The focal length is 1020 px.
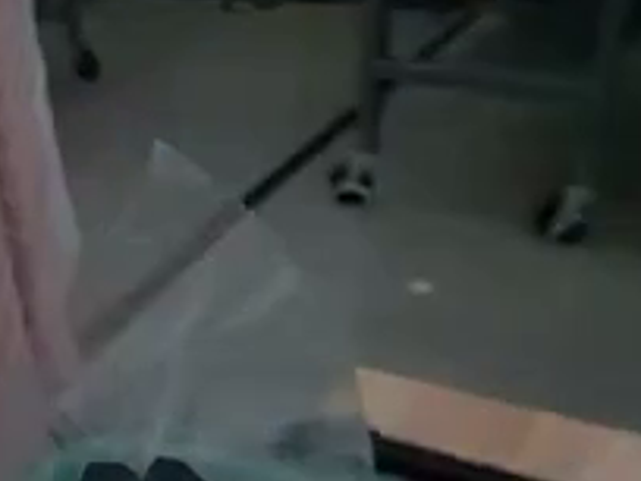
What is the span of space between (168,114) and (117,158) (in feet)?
1.408

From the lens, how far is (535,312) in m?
2.462

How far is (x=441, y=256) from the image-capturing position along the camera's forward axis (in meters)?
2.709

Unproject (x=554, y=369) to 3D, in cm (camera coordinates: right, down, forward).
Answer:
(46.2, 27.0, 225.2)

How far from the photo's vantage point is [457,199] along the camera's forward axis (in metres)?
2.995

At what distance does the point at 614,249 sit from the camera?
273.0 centimetres

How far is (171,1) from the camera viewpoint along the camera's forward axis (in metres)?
5.130

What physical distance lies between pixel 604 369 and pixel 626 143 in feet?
4.176

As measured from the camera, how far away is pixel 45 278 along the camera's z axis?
1413 mm

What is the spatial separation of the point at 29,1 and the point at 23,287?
1.292 ft

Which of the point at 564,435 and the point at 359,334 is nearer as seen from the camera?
the point at 564,435

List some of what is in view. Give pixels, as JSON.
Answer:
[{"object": "clear film", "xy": [196, 309]}]

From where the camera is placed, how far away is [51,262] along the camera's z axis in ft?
4.691

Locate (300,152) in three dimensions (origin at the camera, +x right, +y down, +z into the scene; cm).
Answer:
(-7.8, -27.4, 331.8)

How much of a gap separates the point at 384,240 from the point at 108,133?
3.842 ft

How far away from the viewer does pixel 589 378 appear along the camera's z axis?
2234 millimetres
